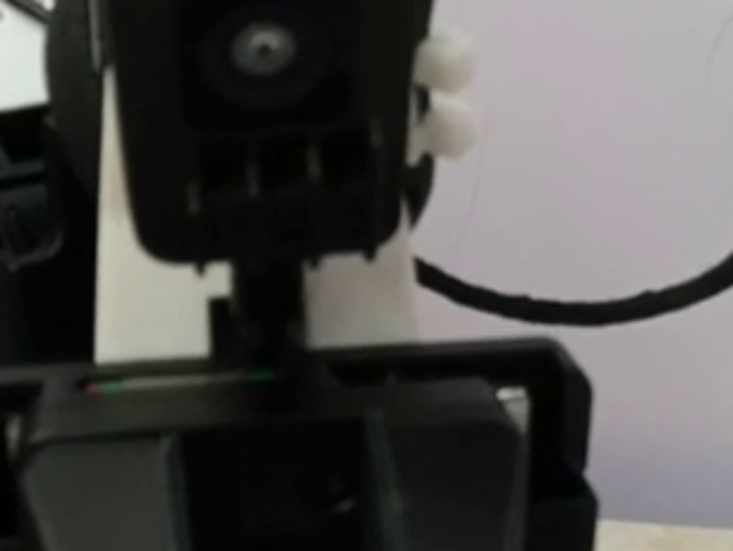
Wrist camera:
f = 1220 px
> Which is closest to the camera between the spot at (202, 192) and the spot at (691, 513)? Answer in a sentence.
Of the spot at (202, 192) and the spot at (691, 513), the one in front from the camera's view is the spot at (202, 192).
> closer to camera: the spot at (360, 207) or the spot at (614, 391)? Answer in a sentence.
Between the spot at (614, 391) and the spot at (360, 207), the nearer to the camera turns out to be the spot at (360, 207).
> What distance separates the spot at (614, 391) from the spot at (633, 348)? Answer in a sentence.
As the crow flies, the spot at (614, 391) to the spot at (633, 348) is 33 millimeters.
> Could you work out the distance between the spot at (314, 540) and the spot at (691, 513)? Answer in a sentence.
Going straight from the spot at (314, 540) to the spot at (691, 513) covers 691 millimeters.
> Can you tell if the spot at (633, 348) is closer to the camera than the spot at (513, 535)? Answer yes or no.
no
